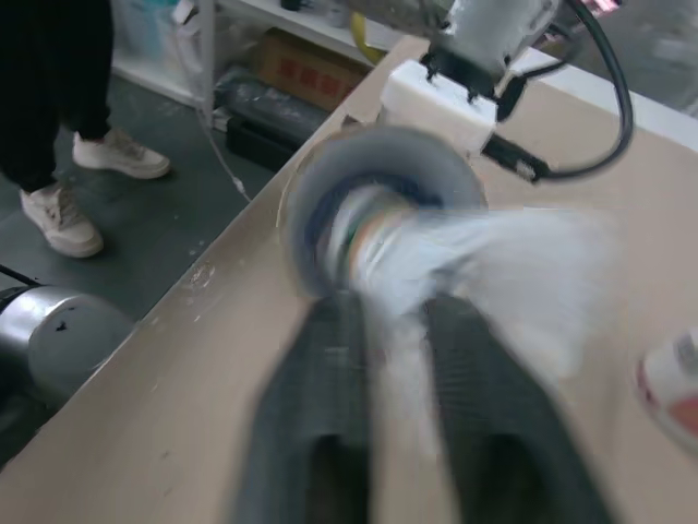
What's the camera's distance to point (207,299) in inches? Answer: 9.5 inches.
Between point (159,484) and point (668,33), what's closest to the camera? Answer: Point (159,484).
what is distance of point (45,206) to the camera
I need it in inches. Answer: 39.6 inches.
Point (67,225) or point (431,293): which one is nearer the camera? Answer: Point (431,293).
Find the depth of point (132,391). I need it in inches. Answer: 7.9 inches.
